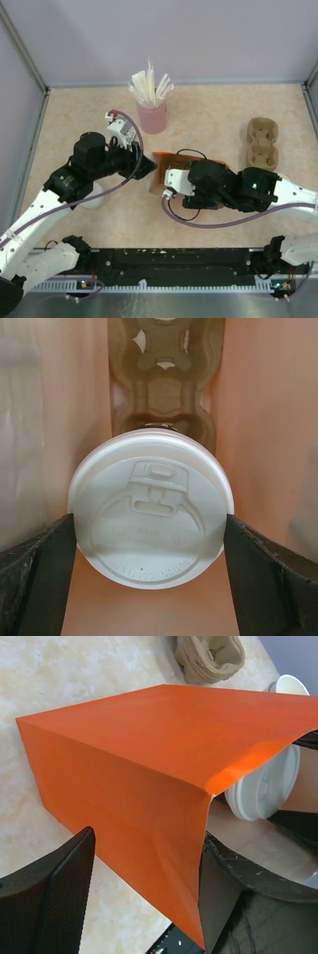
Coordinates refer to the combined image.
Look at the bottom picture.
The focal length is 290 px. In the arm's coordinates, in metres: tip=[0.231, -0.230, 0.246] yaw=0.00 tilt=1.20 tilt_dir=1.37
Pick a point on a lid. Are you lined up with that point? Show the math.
Lid: at (265, 788)
Where the gripper would land, going straight down: (56, 857)
Offset right in the image ≈ 0.135 m
Offset up in the image ≈ 0.051 m
Image right, in the arm's axes = (cos(yaw), sin(yaw)) = (cos(0.00), sin(0.00)) = (1.000, 0.000)
Image up, in the arm's axes = (-sin(yaw), cos(yaw)) = (0.000, 1.000)
Move = offset right × image right + offset up × image up = 0.135 × (1.000, 0.000) + 0.051 × (0.000, 1.000) = (0.135, 0.051) m
Target = tip + move = (0.231, -0.230) + (0.135, 0.051) = (0.366, -0.179) m
Distance to move = √(0.135² + 0.051²) = 0.144 m
Lined up (within 0.02 m)? 0.144 ≥ 0.02, so no
